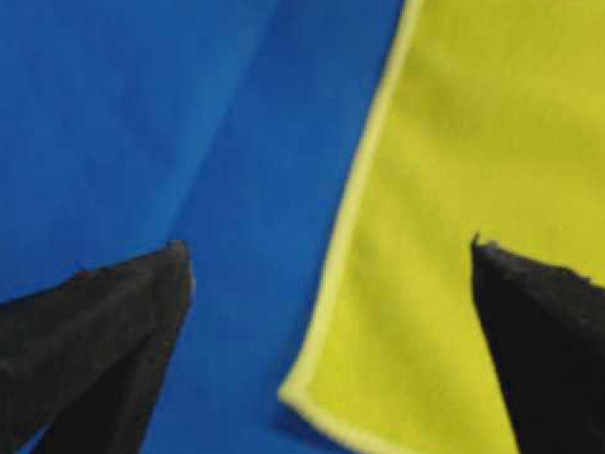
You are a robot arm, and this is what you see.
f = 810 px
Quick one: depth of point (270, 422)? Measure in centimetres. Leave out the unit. 23.3
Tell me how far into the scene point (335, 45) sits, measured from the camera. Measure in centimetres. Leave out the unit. 30.0
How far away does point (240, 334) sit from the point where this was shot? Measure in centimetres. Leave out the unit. 24.7
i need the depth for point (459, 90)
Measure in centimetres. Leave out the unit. 28.5
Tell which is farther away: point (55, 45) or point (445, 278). point (55, 45)
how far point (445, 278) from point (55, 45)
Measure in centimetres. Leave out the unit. 16.6
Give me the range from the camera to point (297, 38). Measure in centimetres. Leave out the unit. 30.2
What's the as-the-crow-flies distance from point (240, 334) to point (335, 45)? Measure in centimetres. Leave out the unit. 11.8
